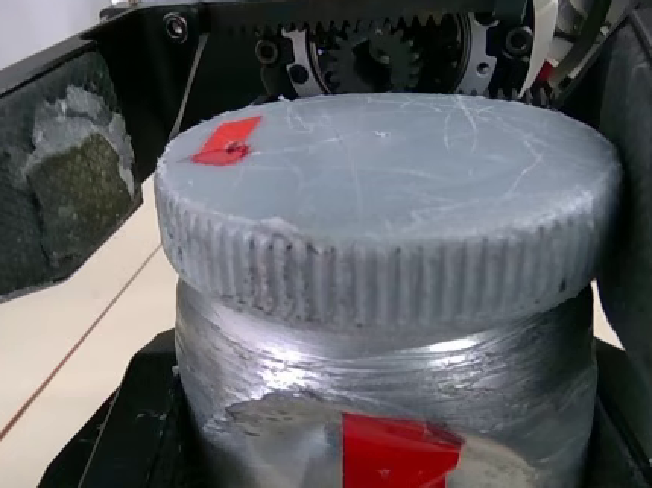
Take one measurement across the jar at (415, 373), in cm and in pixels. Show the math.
Real size ≈ 4.5 cm
Edge pixels: (180, 373), (595, 373)
Apparent size = 595 − 180 = 415 px
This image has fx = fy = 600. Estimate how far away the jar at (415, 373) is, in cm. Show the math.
Distance from the camera = focal length × real size ÷ apparent size = 600 × 4.5 ÷ 415 = 6.5 cm
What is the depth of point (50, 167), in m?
0.072
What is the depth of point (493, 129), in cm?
6.6
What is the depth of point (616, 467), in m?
0.063
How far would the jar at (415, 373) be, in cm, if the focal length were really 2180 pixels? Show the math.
Distance from the camera = focal length × real size ÷ apparent size = 2180 × 4.5 ÷ 415 = 23.6 cm
